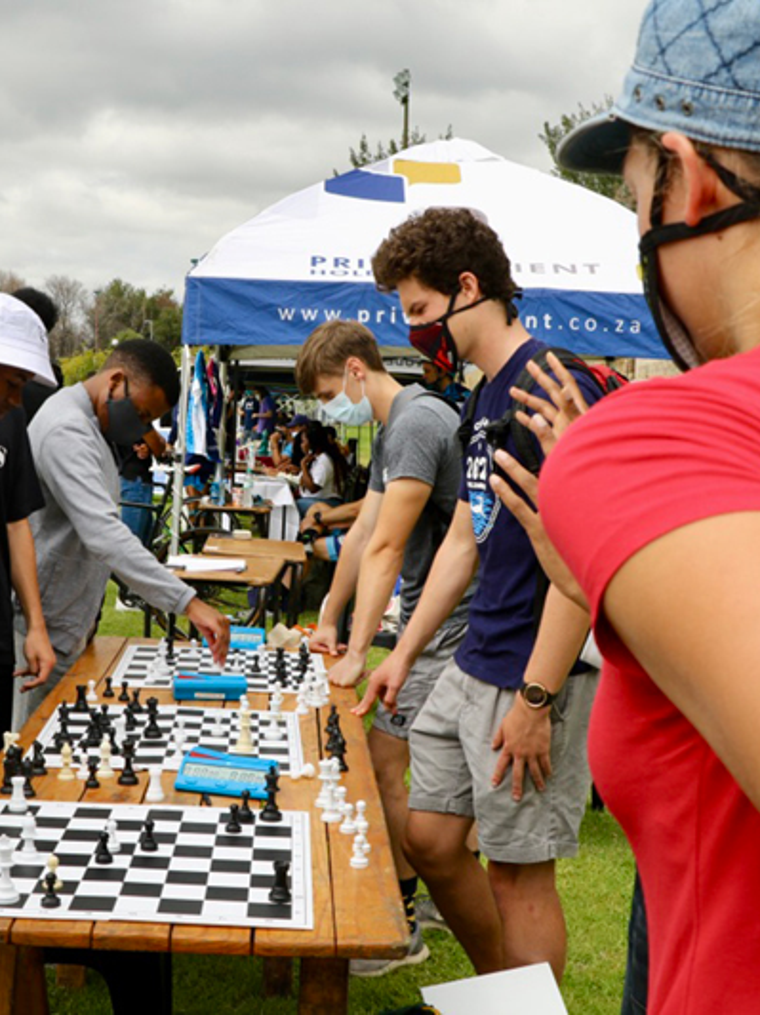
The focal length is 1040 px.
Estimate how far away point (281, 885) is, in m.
2.252
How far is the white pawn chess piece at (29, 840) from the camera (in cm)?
246.5
